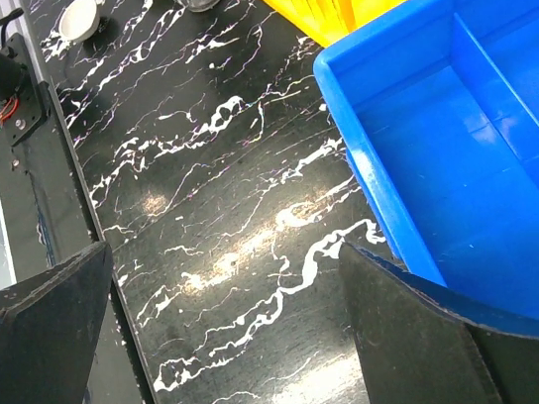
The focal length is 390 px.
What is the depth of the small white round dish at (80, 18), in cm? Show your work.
Actual span: about 6.5 cm
Edges: (63, 37), (97, 4)
Apparent span = sqrt((97 - 63)^2 + (37 - 4)^2) = 47 px
Depth = focal length * actual span / apparent span = 390 * 6.5 / 47 = 53.9 cm
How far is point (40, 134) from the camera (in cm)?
51.1
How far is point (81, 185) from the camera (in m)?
0.456
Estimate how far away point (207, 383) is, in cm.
31.8
